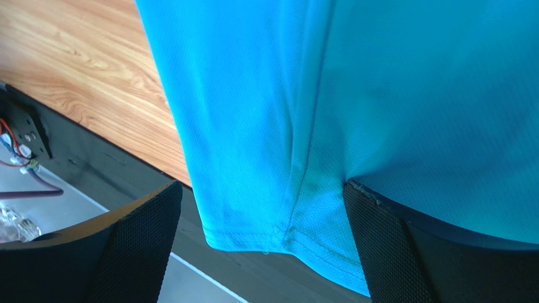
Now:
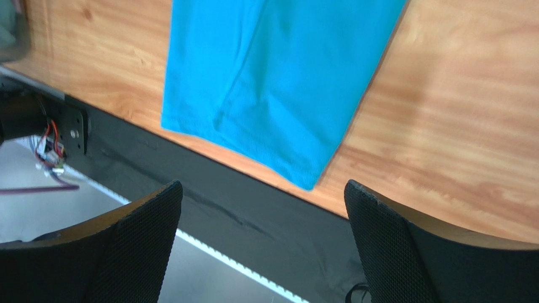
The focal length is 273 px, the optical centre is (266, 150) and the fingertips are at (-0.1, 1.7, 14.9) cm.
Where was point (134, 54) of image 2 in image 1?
[61, 39]
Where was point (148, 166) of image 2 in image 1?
[122, 183]
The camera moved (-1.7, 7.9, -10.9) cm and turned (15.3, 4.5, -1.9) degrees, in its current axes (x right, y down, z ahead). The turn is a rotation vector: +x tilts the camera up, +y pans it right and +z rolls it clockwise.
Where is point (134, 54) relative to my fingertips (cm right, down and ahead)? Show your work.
Match in image 1: (61, 39)
Lens distortion: small
Without the rotation = (61, 39) rotated by (-15.3, -4.5, 1.9) degrees = (45, 106)
Parallax in x = 45 − 134 = -89 px
Pixels from centre = 45 − 266 = -221 px
Depth = (focal length × move right − pixels from centre × move ahead) ÷ parallax = (273 × (-1.7) − (-221) × (-10.9)) ÷ (-89) = (-464.1 − 2408.9) ÷ (-89) = -2873 ÷ (-89) = 32.3 cm
Right of the camera ≈ -15.7 cm
Down from the camera ≈ -11.5 cm
Offset = (right, down, depth) − fingertips = (-15.7, -11.5, 32.3) − (-0.1, 1.7, 14.9) = (-15.6, -13.2, 17.4) cm
Between the fingers? no
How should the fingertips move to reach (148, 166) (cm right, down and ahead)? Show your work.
Match in image 1: (122, 183)
Lens distortion: small
Without the rotation = (122, 183) rotated by (-15.3, -4.5, 1.9) degrees = (79, 259)
Parallax in y = 259 − 166 = 93 px
Pixels from centre = 259 − 150 = 109 px
Depth = (focal length × move down − pixels from centre × move ahead) ÷ parallax = (273 × 7.9 − 109 × (-10.9)) ÷ 93 = (2156.7 − (-1188.1)) ÷ 93 = 3344.8 ÷ 93 = 36.0 cm
Right of the camera = (x − centre x) × depth ÷ focal length = (148 − 266) × 36.0 ÷ 273 = -15.6 cm
Down from the camera = (y − centre y) × depth ÷ focal length = (166 − 150) × 36.0 ÷ 273 = 2.1 cm
Offset = (right, down, depth) − fingertips = (-15.6, 2.1, 36.0) − (-0.1, 1.7, 14.9) = (-15.5, 0.4, 21.1) cm
Between the fingers? no
